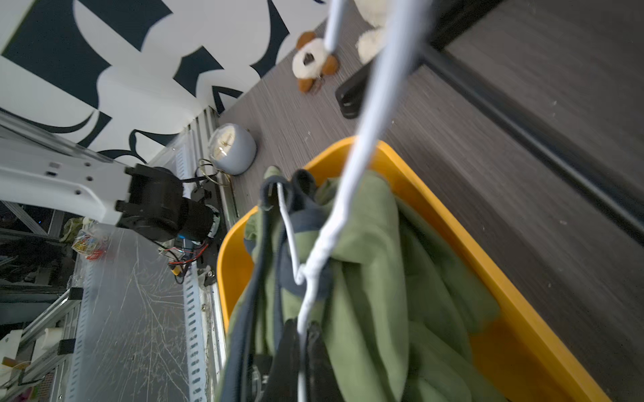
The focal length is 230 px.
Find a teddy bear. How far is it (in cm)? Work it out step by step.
Location: (314, 62)
Edge pixels: (292, 70), (325, 49)
Apparent span = √((325 - 292)² + (70 - 49)²) = 39 px
True span ≈ 6.4 cm
Depth = focal length × true span / apparent span = 230 × 6.4 / 39 = 37.7 cm
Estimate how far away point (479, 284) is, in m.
0.167
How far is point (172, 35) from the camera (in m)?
0.448
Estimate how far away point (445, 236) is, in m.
0.182
